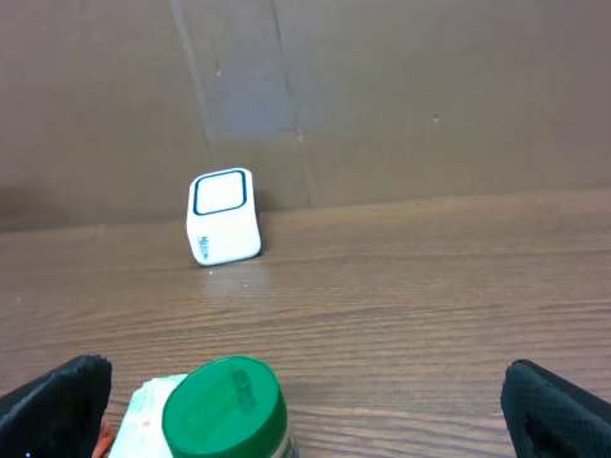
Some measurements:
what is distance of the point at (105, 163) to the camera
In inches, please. Maybe 28.1 inches.
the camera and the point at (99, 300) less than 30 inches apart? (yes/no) Yes.
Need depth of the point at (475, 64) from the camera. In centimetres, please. The point at (475, 64) sits about 52.0 centimetres away.
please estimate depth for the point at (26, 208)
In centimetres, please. Approximately 80.6 centimetres.
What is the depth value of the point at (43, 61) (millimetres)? Its depth is about 650 millimetres.
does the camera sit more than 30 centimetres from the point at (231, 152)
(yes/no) Yes.
